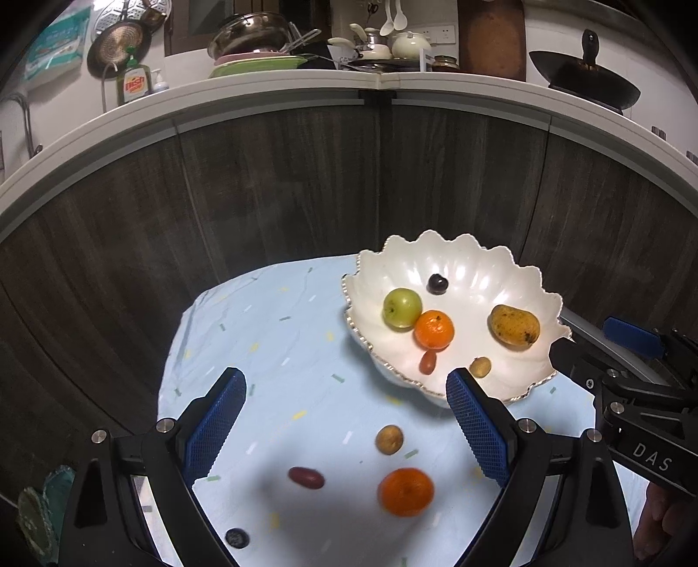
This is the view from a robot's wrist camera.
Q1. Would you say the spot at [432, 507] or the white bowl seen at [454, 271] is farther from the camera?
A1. the white bowl seen at [454, 271]

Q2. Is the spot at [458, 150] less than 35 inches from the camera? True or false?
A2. True.

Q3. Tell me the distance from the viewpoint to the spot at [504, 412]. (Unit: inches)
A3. 2.9 inches.

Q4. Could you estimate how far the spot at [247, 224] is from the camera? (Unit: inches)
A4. Approximately 18.1 inches.

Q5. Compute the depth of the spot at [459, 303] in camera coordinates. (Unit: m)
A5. It's about 0.361 meters away.

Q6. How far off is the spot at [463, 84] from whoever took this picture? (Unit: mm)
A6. 332 millimeters or so.

